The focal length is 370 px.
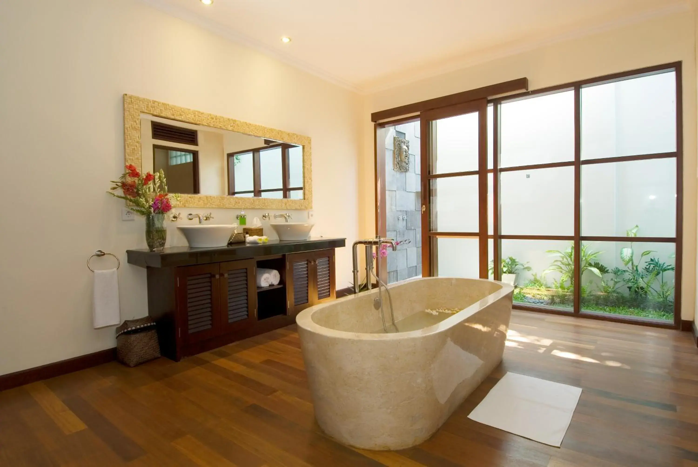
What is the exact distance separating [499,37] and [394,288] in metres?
2.89

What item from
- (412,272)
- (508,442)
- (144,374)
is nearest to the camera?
(508,442)

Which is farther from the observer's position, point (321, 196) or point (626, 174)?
point (321, 196)

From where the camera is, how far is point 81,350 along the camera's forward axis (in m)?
2.65

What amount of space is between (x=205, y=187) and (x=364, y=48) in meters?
2.23

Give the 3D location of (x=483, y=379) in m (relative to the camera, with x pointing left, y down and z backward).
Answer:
(-0.84, 0.92, -2.32)

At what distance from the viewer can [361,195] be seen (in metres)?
5.22

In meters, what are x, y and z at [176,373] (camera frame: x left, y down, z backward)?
(1.18, 0.96, -2.53)

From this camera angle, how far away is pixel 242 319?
3.16 meters

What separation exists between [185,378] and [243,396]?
1.75ft

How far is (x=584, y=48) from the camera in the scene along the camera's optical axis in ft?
11.9

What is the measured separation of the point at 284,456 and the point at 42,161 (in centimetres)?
242

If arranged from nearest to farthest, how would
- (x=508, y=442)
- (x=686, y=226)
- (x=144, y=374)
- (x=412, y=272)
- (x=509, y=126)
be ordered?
(x=508, y=442) < (x=144, y=374) < (x=686, y=226) < (x=509, y=126) < (x=412, y=272)

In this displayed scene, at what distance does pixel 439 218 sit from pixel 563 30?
230 centimetres

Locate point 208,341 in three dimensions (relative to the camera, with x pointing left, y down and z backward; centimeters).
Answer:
(112, 86, -295)

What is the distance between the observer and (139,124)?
2.89m

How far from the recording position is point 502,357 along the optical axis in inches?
106

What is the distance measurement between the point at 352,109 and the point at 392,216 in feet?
5.31

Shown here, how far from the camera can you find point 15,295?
2363 mm

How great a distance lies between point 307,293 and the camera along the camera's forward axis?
3787 mm

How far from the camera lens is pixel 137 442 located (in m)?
1.75

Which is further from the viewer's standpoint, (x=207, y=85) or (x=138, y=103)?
(x=207, y=85)

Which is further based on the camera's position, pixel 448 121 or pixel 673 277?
pixel 448 121
